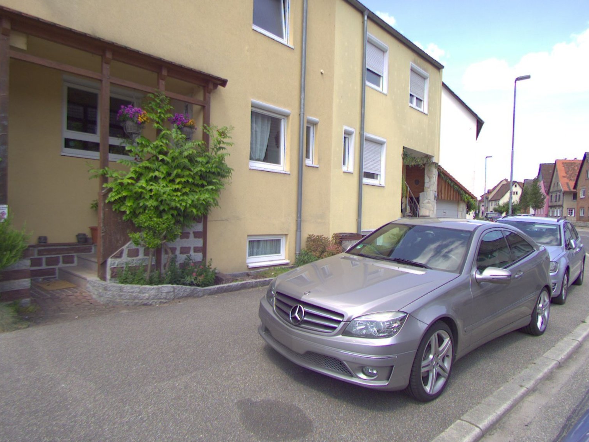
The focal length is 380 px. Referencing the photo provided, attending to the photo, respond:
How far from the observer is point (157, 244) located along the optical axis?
5684mm

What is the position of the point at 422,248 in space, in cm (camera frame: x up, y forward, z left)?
(-37, 531, -177)

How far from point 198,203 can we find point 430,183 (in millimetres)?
11085

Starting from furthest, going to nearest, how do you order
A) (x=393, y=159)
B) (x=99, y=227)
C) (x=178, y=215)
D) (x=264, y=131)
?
(x=393, y=159) → (x=264, y=131) → (x=178, y=215) → (x=99, y=227)

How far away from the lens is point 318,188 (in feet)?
31.1

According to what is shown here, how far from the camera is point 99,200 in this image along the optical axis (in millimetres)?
5567

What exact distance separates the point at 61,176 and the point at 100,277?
2.22 meters

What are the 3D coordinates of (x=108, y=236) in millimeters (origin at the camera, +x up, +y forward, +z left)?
(-210, 5602, 2710)

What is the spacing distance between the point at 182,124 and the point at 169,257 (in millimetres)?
2115

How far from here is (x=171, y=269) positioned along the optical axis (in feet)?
19.5

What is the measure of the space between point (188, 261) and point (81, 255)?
72.3 inches

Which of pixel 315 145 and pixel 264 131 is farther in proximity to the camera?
pixel 315 145

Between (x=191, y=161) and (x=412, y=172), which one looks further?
(x=412, y=172)

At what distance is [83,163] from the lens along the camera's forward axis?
6.81 meters

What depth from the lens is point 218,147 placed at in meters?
6.54

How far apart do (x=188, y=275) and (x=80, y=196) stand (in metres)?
2.56

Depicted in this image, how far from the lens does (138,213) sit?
19.2ft

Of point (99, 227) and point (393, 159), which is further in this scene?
point (393, 159)

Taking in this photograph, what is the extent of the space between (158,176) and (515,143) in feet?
63.1

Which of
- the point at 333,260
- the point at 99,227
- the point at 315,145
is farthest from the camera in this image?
the point at 315,145

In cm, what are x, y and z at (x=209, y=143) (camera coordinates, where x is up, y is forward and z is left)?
(125, 640, 142)

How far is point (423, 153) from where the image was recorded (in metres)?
14.4

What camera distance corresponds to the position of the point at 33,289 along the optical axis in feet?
18.1
